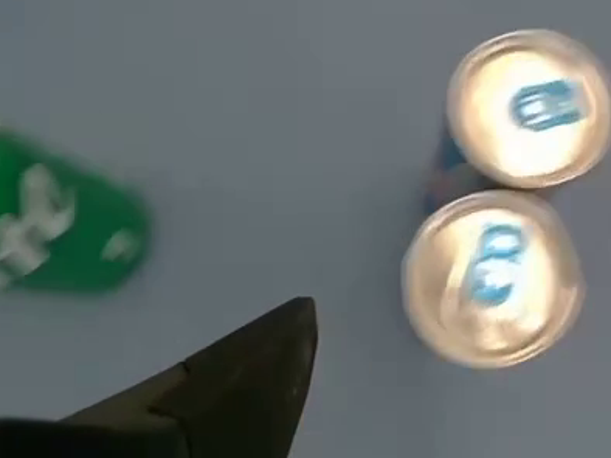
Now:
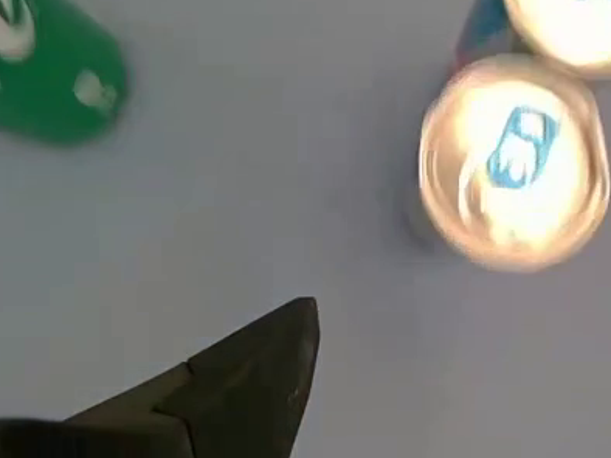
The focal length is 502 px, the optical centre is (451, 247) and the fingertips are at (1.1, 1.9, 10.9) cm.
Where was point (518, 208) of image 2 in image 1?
[498, 313]
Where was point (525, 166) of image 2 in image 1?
[499, 276]
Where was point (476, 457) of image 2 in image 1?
out of view
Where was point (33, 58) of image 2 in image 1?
[72, 229]
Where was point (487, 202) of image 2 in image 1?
[469, 312]
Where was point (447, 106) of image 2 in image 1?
[426, 237]
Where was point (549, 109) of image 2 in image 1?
[514, 226]
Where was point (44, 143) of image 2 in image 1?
[78, 295]
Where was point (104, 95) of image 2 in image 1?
[128, 248]
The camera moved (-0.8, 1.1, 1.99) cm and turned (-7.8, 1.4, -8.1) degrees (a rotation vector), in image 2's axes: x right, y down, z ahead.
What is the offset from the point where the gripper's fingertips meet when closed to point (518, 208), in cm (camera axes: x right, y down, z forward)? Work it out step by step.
Match in image 1: (498, 313)
Lens distortion: small
Without the rotation = (498, 313) rotated by (7.8, -1.4, 8.1) degrees = (480, 249)
Disparity in y = 249 - 208 = 41 px
Pixels from centre = 249 - 247 = 2 px
Depth = (focal length · move down - pixels from centre · move ahead) / disparity = (502 · 1.1 - 2 · 1.99) / 41 = (552.2 - 3.98) / 41 = 548.22 / 41 = 13.4 cm
Right of the camera = (x - centre x) · depth / focal length = (518 - 451) · 13.4 / 502 = 1.8 cm
Down from the camera = (y - centre y) · depth / focal length = (208 - 247) · 13.4 / 502 = -1.0 cm
Offset = (right, down, depth) - fingertips = (1.8, -1.0, 13.4) - (1.1, 1.9, 10.9) = (0.7, -2.9, 2.5) cm
Between the fingers? no
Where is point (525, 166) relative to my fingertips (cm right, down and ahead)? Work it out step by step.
Match in image 1: (499, 276)
Lens distortion: small
Without the rotation = (499, 276) rotated by (7.8, -1.4, 8.1) degrees = (487, 213)
Disparity in y = 213 - 166 = 47 px
Pixels from centre = 213 - 247 = -34 px
Depth = (focal length · move down - pixels from centre · move ahead) / disparity = (502 · 1.1 - (-34) · 1.99) / 47 = (552.2 - (-67.66)) / 47 = 619.86 / 47 = 13.2 cm
Right of the camera = (x - centre x) · depth / focal length = (525 - 451) · 13.2 / 502 = 1.9 cm
Down from the camera = (y - centre y) · depth / focal length = (166 - 247) · 13.2 / 502 = -2.1 cm
Offset = (right, down, depth) - fingertips = (1.9, -2.1, 13.2) - (1.1, 1.9, 10.9) = (0.8, -4.0, 2.3) cm
Between the fingers? no
